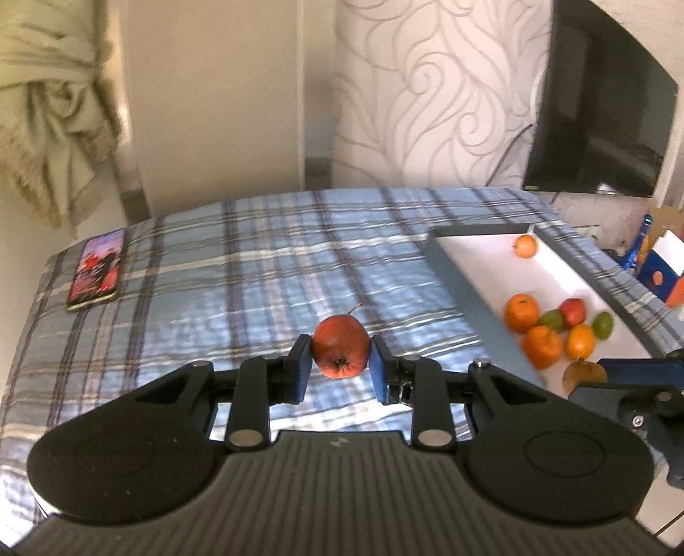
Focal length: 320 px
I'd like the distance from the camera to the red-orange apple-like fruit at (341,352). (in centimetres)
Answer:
14.2 centimetres from the camera.
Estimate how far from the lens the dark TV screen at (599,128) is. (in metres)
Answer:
I'd say 0.582 metres.
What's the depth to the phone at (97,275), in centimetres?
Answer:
Around 31.9 centimetres.
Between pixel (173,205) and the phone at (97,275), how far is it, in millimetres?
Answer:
I get 221 millimetres.
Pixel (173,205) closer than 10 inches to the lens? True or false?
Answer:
false
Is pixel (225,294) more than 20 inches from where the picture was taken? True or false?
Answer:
false
